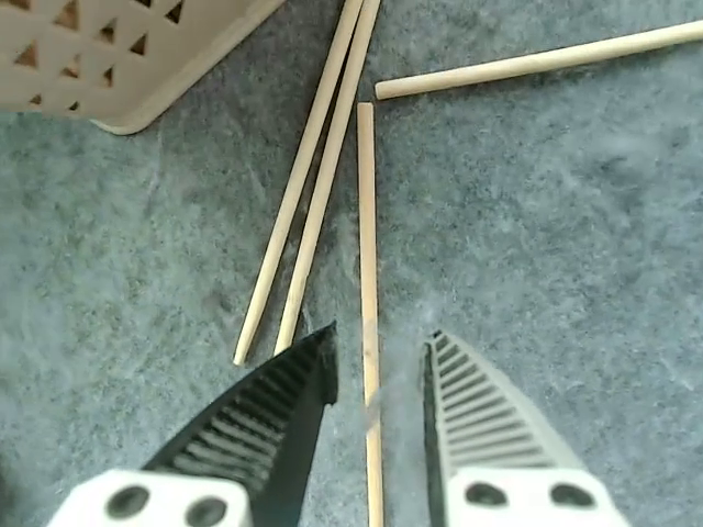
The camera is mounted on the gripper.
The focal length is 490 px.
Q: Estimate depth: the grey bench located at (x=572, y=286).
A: 6.8 inches
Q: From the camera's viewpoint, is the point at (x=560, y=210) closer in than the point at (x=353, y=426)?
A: yes
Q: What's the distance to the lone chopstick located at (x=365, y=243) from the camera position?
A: 7.1 inches
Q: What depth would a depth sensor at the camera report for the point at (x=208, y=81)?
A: 7.4 inches
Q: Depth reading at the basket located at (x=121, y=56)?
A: 6.0 inches
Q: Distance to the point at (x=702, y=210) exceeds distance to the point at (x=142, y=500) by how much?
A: 3.4 inches
